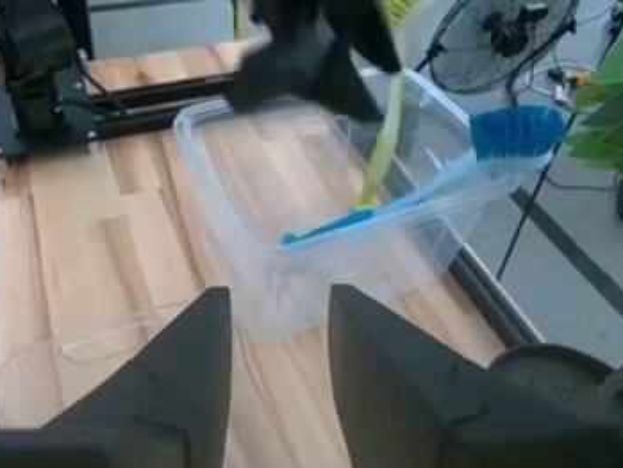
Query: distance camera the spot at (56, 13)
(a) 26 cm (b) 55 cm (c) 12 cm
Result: b
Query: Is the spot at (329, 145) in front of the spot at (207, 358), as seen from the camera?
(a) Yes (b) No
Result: b
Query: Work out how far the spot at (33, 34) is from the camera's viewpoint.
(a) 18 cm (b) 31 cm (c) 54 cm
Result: c
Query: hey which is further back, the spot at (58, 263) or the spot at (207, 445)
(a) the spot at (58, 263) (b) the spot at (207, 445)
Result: a
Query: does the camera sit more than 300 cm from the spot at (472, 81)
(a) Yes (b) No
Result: b
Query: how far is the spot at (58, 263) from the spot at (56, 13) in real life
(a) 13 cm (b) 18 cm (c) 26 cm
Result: c
